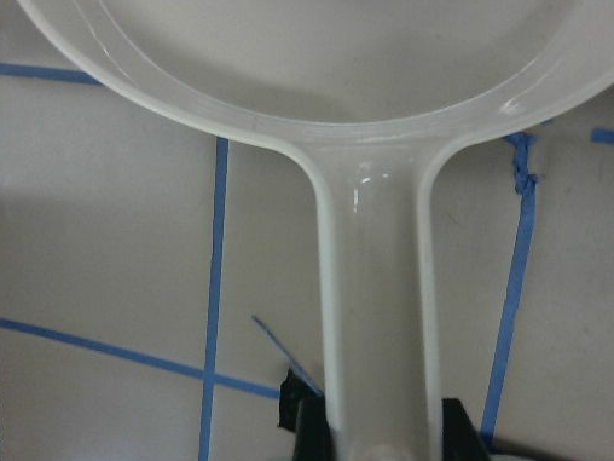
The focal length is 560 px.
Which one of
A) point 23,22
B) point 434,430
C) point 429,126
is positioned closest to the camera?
point 434,430

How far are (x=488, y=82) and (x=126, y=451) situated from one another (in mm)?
487

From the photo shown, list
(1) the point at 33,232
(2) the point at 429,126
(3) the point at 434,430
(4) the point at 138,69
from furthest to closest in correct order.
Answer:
(1) the point at 33,232 > (4) the point at 138,69 > (2) the point at 429,126 > (3) the point at 434,430

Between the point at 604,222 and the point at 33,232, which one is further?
the point at 33,232

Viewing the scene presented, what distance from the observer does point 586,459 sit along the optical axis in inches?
15.63

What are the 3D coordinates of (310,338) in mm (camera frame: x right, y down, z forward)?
(3, 87, 454)

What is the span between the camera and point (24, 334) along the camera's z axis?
55.3 centimetres

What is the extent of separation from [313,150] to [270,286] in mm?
317

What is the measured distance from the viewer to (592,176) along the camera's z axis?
1.195ft

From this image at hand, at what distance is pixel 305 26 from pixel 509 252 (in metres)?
0.247

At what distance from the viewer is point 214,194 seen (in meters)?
0.459

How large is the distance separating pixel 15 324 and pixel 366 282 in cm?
51.3

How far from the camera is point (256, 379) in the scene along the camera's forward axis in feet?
1.563

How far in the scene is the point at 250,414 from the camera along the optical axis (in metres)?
0.484

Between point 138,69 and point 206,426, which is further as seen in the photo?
point 206,426

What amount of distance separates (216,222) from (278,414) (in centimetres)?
17.0

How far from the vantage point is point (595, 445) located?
0.393 metres

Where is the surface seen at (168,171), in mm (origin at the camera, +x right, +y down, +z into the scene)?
(-114, -49, 470)

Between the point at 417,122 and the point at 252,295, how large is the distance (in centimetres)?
31.9

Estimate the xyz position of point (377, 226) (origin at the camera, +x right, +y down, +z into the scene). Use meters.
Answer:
(0.019, -0.001, 0.147)

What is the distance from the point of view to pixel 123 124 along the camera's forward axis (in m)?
0.475

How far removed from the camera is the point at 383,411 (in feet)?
0.447
